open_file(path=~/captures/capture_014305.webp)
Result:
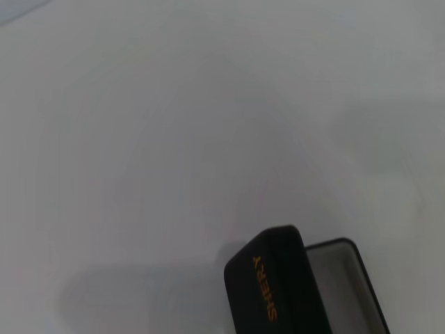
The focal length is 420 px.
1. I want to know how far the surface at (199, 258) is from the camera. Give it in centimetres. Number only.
27
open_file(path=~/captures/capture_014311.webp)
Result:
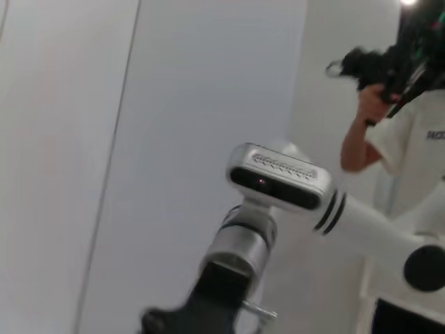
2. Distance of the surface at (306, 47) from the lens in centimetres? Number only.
205
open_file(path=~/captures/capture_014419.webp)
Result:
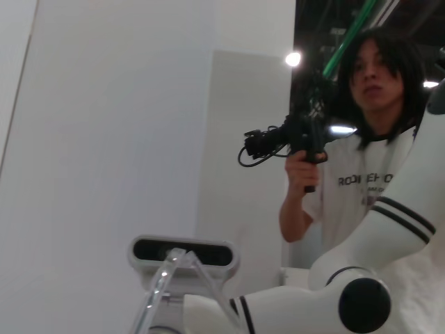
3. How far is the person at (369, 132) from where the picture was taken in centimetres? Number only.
114
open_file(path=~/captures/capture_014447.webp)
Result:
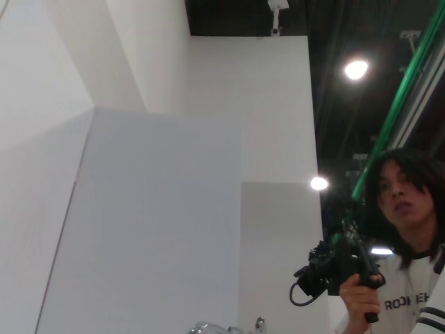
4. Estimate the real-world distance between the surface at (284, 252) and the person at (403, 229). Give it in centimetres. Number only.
94
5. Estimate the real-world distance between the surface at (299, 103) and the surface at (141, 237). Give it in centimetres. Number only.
172
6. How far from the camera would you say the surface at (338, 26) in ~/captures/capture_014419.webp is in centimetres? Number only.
470
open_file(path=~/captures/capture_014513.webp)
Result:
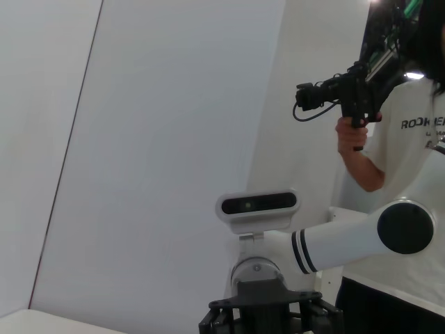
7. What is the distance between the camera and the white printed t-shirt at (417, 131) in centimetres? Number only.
104
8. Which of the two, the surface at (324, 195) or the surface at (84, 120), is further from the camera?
surface at (324, 195)
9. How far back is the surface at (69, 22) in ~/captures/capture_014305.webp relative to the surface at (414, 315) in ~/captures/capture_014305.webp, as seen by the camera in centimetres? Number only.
12
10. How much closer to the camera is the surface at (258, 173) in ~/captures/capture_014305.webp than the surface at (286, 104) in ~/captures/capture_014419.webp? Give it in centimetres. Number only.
176
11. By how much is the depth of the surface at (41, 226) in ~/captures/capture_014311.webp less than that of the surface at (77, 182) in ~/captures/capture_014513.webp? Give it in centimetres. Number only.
14
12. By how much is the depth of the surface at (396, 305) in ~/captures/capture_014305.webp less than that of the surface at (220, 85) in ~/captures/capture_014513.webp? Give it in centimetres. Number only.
68
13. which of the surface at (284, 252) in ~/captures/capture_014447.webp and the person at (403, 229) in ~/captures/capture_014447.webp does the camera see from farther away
surface at (284, 252) in ~/captures/capture_014447.webp
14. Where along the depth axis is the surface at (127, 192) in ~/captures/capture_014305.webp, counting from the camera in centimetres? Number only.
29
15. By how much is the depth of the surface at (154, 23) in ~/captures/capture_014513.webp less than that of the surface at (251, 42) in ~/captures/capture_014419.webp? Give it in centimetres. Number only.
121
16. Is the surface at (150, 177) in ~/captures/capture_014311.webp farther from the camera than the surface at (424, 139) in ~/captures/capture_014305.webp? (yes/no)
Yes.
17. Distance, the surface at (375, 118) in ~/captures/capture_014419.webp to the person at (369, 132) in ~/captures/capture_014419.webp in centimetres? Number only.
5
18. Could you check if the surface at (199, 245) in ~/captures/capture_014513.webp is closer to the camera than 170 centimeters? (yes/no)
Yes.
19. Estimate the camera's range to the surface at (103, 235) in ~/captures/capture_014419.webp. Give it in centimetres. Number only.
83
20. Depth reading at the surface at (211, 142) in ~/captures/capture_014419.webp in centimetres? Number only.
201
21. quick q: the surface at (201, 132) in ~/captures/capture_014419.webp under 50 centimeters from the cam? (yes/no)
No.
